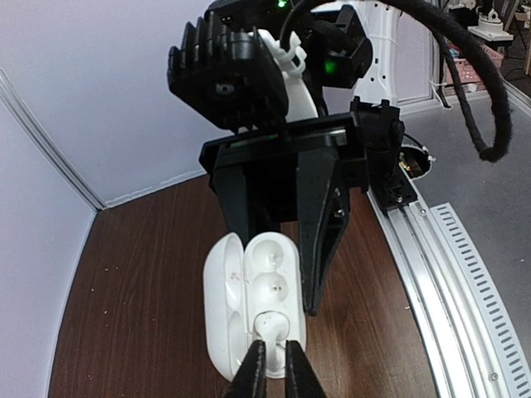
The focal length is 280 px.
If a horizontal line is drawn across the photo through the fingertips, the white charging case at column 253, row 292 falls above it.
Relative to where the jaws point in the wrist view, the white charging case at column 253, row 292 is 0.004 m up.
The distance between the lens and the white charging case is 0.119 m.
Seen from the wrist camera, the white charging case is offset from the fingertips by 0.010 m to the left.
